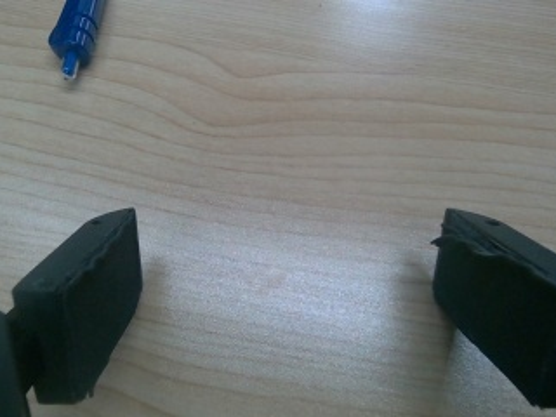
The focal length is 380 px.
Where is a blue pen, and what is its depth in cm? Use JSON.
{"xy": [72, 39], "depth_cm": 13.7}
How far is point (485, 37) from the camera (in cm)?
15.0
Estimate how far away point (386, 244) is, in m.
0.109
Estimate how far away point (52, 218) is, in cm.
11.2
